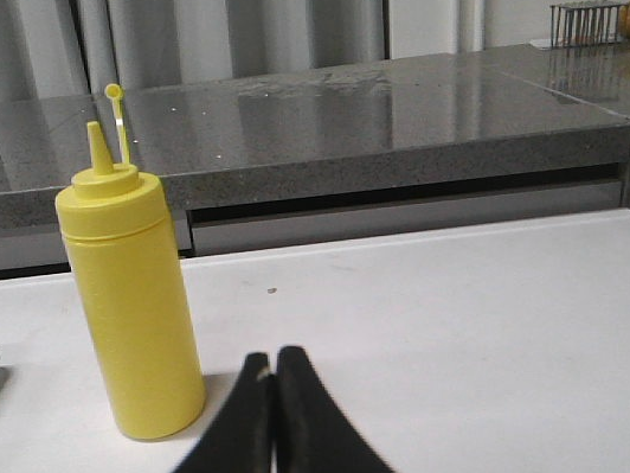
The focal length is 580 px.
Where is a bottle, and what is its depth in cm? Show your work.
Pixel: (115, 221)
Endpoints: (79, 292), (179, 264)
Span in the image = √((179 - 79)² + (292 - 264)²) = 104 px
True span ≈ 5.9 cm
Depth = focal length · true span / span in the image = 580 · 5.9 / 104 = 32.9 cm
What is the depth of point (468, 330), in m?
0.449
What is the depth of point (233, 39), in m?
1.121
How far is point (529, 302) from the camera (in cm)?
47.3
